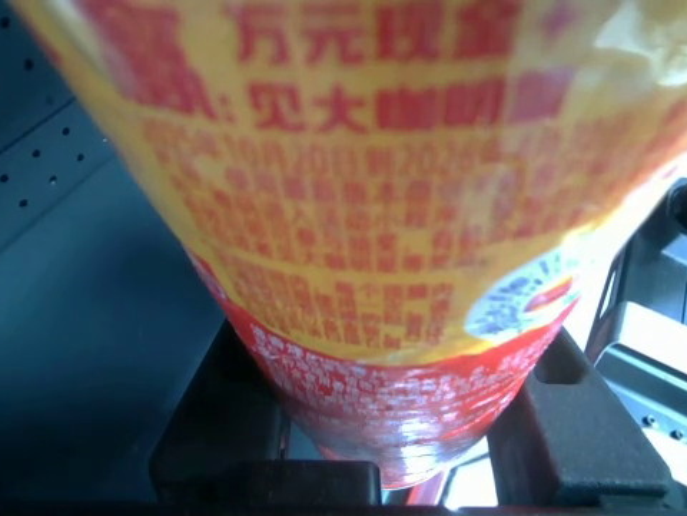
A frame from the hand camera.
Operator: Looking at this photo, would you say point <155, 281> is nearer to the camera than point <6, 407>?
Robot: no
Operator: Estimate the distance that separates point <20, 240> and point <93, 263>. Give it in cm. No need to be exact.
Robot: about 5 cm
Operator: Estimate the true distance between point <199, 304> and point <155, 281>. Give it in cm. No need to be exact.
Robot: about 3 cm
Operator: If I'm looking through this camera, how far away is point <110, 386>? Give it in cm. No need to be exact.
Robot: about 26 cm
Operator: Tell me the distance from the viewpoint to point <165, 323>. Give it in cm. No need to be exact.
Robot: about 29 cm
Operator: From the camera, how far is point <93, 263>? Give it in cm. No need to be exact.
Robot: about 30 cm
